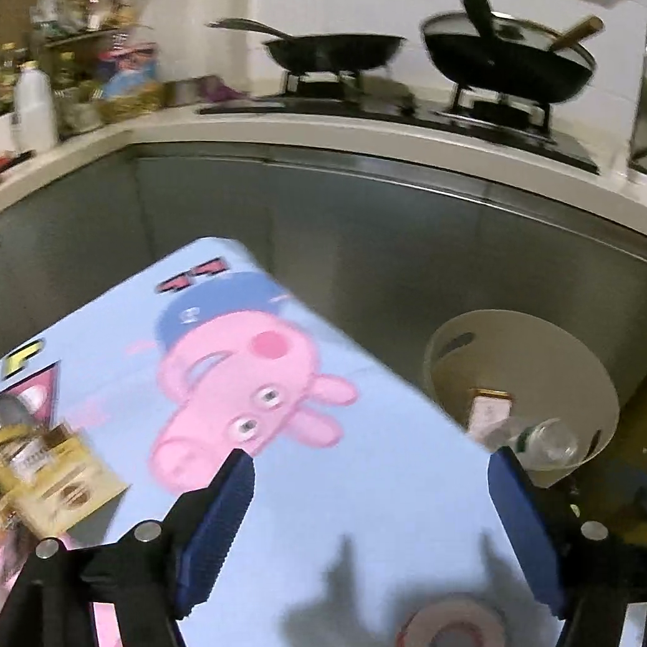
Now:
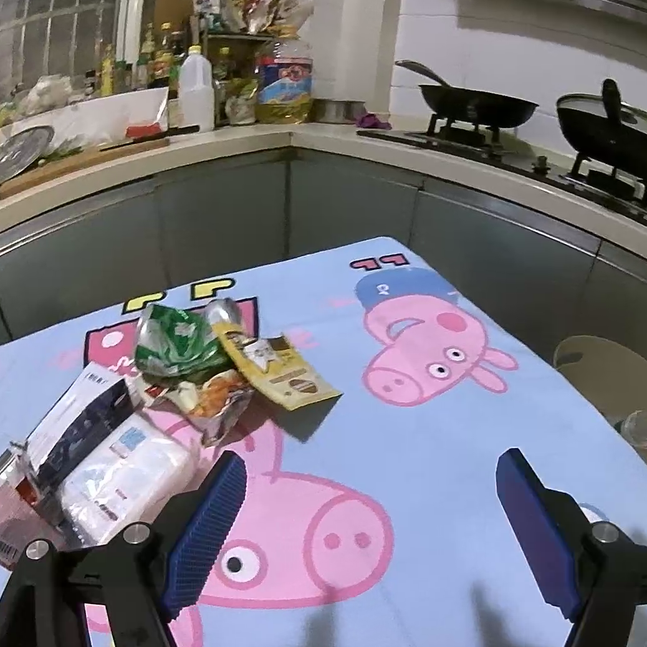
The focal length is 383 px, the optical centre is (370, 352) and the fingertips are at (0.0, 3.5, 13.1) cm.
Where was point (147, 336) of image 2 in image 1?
out of view
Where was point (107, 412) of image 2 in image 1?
out of view
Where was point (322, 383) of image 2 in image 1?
[105, 478]
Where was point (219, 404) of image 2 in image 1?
[5, 532]
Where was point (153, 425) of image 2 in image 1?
out of view
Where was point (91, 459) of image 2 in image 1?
out of view
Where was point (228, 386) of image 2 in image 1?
[8, 509]
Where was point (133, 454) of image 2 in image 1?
out of view
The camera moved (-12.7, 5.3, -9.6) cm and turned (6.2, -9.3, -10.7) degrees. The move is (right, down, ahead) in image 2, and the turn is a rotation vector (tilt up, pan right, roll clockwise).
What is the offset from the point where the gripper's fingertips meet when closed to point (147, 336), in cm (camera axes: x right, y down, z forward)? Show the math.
Match in image 1: out of view, so can't triangulate
Depth by eye ~ 28.3 cm
Right of the camera ~ -18.8 cm
Down from the camera ~ -1.4 cm
From the fingertips = (right, down, depth) - fingertips = (-18.8, -1.4, 28.3) - (0.0, 3.5, 13.1) = (-18.8, -4.9, 15.2) cm
Between the fingers? no
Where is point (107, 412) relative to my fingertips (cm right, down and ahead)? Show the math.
Match in image 1: out of view, so can't triangulate
Depth by eye ~ 23.0 cm
Right of the camera ~ -19.3 cm
Down from the camera ~ 4.4 cm
From the fingertips = (right, down, depth) - fingertips = (-19.3, 4.4, 23.0) - (0.0, 3.5, 13.1) = (-19.3, 0.9, 9.9) cm
Between the fingers? no
